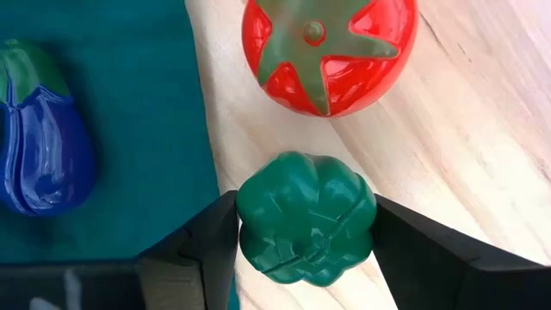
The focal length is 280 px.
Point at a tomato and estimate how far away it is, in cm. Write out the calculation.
Location: (328, 46)
Edges: (247, 58), (406, 58)
Size in the image = 406 − 247 = 159 px
Actual size ≈ 4.8 cm
Distance from the camera = focal length × actual size ÷ size in the image = 280 × 4.8 ÷ 159 = 8.5 cm
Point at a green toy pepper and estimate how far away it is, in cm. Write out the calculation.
Location: (306, 205)
Edges: (239, 214), (372, 223)
Size in the image = √((372 − 239)² + (223 − 214)²) = 133 px
Actual size ≈ 4.4 cm
Distance from the camera = focal length × actual size ÷ size in the image = 280 × 4.4 ÷ 133 = 9.3 cm
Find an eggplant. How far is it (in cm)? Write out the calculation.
Location: (48, 162)
Edges: (47, 55), (47, 214)
Size in the image = 214 − 55 = 159 px
Actual size ≈ 6.9 cm
Distance from the camera = focal length × actual size ÷ size in the image = 280 × 6.9 ÷ 159 = 12.2 cm
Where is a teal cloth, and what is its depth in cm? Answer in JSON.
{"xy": [117, 42], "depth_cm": 12.6}
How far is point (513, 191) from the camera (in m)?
0.128
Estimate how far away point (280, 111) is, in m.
0.131
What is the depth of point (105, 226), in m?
0.151
